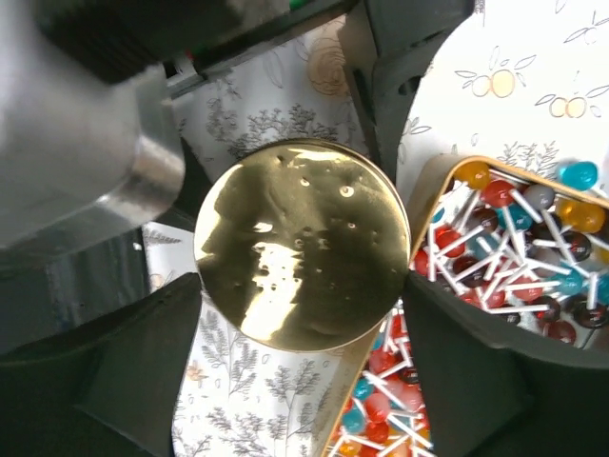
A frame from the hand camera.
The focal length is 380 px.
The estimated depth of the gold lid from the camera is 5.4 inches.
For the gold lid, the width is 3.2 inches.
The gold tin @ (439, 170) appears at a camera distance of 6.3 inches.
